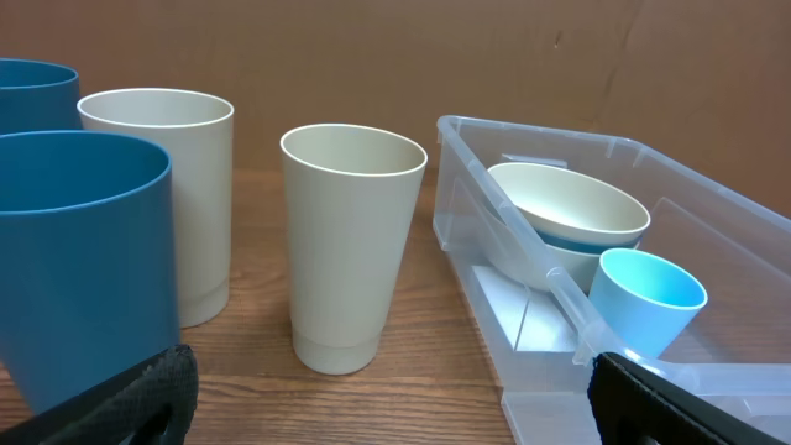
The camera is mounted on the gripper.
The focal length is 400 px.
To get the bowl at (566,199) over to the container at (723,236), would it have to go right or left in the image?

Right

Does 20 inches of forward motion undershoot the container at (723,236), in terms of where the gripper's fingertips end up?

Nope

Does a forward translation of 31 inches carry the gripper's fingertips past the point level with the bowl at (566,199)?

Yep

